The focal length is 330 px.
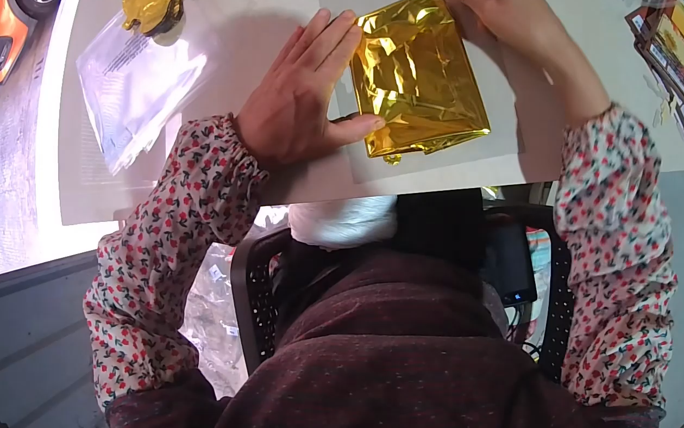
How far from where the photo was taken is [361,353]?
274 mm

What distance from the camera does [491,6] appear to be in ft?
0.682

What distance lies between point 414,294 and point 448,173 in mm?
147

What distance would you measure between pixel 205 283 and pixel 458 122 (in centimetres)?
122.9

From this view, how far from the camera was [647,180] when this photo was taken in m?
0.185

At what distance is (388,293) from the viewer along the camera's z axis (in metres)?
0.372

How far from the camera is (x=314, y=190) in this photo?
303 millimetres

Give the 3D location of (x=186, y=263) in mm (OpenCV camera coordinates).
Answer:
(-140, 44, 273)

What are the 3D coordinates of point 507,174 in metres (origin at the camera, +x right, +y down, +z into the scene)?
(0.154, -0.036, 0.283)

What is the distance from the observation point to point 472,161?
0.941ft

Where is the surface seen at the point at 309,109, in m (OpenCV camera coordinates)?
(-0.027, -0.083, 0.259)

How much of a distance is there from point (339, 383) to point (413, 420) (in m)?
0.067

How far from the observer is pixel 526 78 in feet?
0.878

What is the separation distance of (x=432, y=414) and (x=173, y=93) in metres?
0.392

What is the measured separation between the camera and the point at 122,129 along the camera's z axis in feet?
1.056

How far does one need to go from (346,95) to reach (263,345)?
39.2 centimetres

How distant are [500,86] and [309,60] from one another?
179 mm

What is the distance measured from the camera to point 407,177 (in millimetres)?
295
